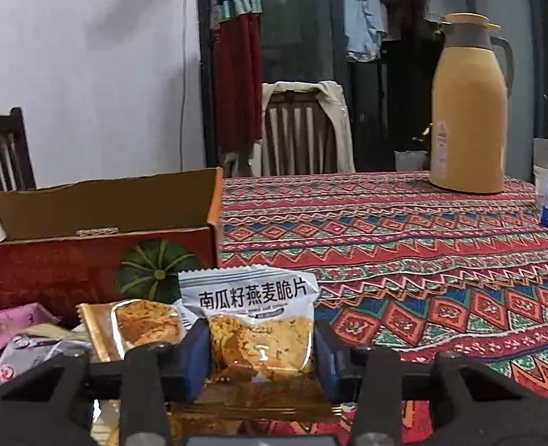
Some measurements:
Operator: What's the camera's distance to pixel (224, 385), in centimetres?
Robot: roughly 11.1 centimetres
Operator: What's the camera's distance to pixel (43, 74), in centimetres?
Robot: roughly 132.6 centimetres
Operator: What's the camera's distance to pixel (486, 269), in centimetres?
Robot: roughly 32.5 centimetres
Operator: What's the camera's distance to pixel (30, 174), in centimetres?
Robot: roughly 117.0 centimetres
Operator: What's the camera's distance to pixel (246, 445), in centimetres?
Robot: roughly 5.5 centimetres
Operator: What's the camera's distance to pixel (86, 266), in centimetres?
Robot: roughly 23.8 centimetres
